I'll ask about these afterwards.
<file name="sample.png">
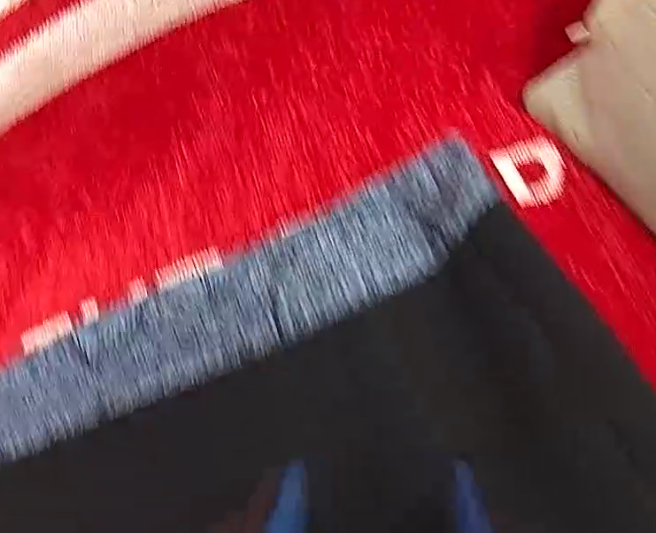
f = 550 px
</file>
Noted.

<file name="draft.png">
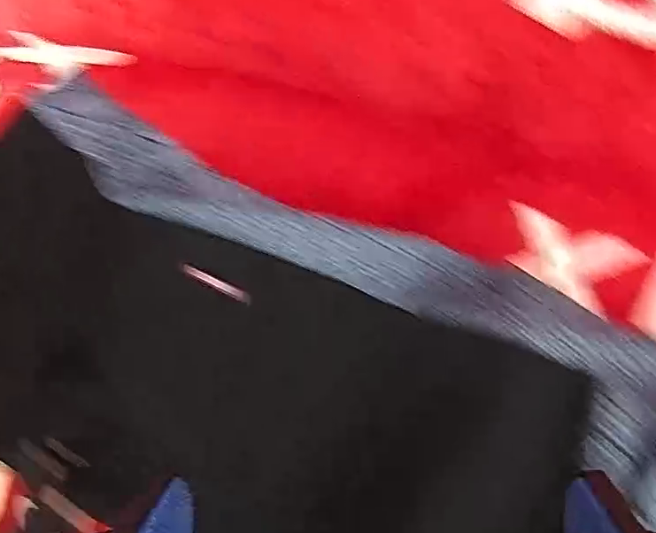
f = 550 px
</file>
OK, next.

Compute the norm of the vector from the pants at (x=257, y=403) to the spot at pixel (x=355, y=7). 7.7 inches
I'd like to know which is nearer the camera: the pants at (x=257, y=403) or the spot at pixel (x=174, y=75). the pants at (x=257, y=403)
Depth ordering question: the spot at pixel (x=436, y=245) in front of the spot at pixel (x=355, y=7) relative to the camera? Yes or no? no
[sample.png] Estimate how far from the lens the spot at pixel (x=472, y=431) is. 6.3 inches
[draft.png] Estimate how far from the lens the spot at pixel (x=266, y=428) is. 10.3 inches
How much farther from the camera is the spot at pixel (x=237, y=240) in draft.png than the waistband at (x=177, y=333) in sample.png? 4.9 inches
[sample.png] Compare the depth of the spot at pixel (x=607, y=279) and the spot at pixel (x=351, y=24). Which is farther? the spot at pixel (x=351, y=24)
